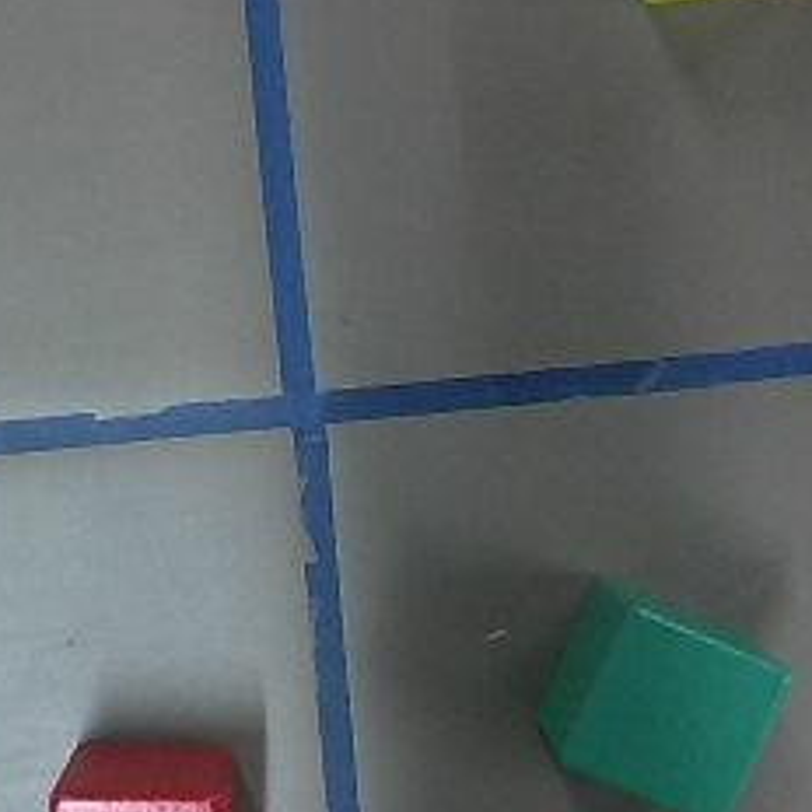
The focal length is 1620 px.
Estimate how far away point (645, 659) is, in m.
0.441
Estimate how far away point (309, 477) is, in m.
0.489
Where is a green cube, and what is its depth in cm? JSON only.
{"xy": [663, 708], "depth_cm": 44.2}
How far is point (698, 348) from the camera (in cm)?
48.2
